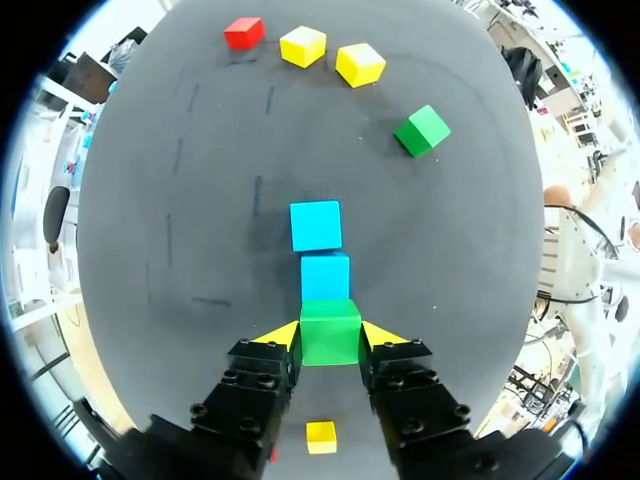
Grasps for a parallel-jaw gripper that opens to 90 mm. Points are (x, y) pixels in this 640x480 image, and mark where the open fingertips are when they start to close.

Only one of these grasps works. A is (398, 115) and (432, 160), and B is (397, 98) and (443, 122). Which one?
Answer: A

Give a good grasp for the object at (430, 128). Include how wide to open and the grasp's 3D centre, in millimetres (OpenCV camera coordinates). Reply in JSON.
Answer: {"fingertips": [[410, 98], [425, 180]], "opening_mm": 83, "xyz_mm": [77, -94, 154]}

